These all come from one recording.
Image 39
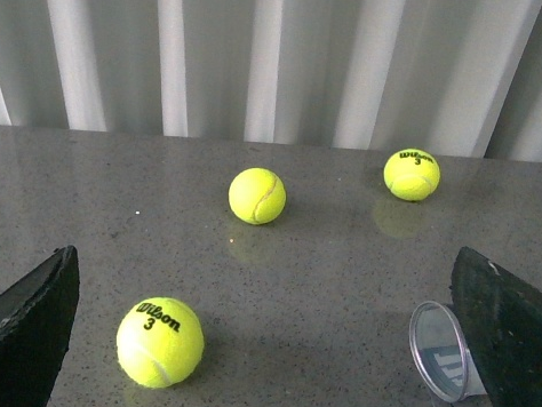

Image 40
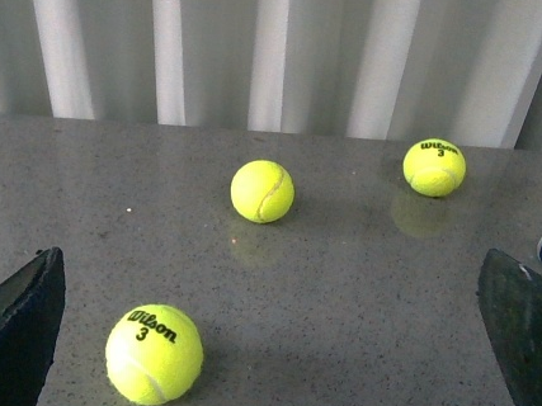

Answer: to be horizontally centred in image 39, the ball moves right.
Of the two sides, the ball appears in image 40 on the left.
